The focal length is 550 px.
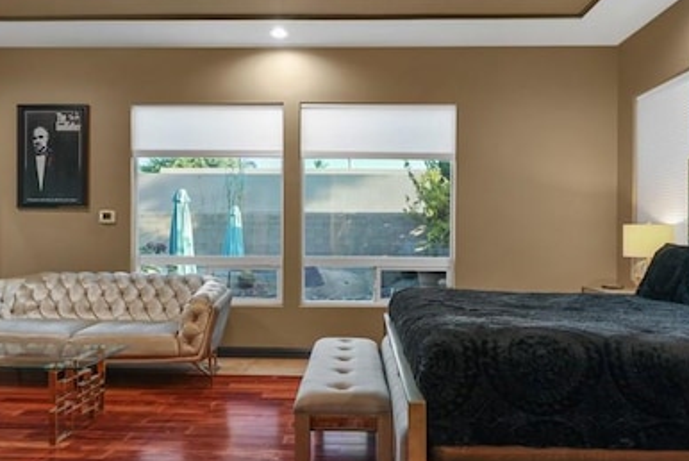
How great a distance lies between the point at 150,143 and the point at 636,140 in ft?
14.4

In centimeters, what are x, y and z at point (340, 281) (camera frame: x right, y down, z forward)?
(-4, 48, 524)

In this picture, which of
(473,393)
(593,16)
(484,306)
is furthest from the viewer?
(593,16)

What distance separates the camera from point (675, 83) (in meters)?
4.24

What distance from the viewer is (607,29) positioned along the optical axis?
15.6ft

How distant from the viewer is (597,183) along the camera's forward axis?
5.12 meters

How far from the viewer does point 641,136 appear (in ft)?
15.6

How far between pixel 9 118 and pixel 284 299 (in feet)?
10.2

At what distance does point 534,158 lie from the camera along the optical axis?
5.15 m

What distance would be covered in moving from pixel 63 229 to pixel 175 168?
1.21 m

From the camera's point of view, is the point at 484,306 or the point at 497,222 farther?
the point at 497,222

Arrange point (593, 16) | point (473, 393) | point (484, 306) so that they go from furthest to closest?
point (593, 16) → point (484, 306) → point (473, 393)

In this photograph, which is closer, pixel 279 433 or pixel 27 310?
pixel 279 433

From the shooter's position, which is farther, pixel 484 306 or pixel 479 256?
pixel 479 256

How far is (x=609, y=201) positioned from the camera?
5.11m

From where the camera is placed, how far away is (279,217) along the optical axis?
524cm

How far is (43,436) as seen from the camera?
120 inches

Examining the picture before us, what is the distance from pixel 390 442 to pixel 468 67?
152 inches

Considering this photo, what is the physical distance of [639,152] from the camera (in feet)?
15.6

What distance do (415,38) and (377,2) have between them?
741mm

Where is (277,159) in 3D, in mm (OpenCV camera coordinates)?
(-637, -668, 5268)

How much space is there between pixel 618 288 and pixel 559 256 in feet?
2.52

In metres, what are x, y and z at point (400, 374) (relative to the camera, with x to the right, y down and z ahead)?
(0.23, 0.59, 2.26)
